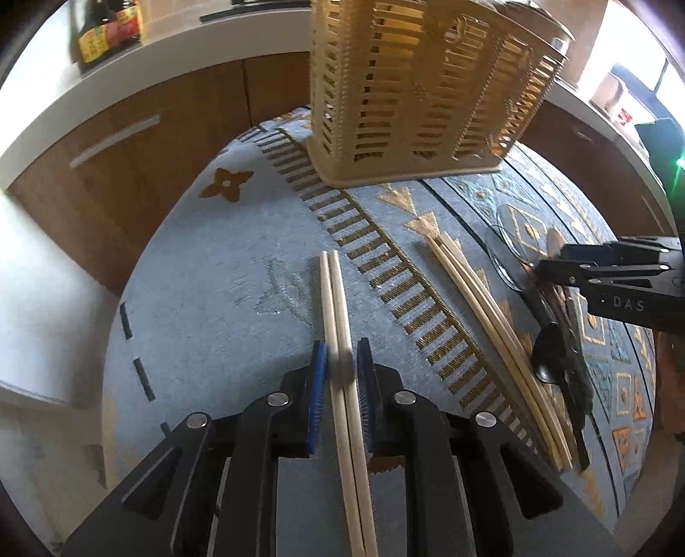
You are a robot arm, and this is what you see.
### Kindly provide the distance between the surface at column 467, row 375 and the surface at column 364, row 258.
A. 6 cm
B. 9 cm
B

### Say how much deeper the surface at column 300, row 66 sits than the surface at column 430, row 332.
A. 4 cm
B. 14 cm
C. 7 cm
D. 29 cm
C

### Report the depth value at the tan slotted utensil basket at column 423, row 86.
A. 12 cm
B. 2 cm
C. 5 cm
A

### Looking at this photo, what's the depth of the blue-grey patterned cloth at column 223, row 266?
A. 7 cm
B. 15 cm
B

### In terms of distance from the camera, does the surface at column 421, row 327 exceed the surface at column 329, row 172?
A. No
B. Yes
A

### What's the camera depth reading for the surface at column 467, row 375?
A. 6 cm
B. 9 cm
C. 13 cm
C

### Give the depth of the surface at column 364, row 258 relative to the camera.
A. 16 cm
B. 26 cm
A

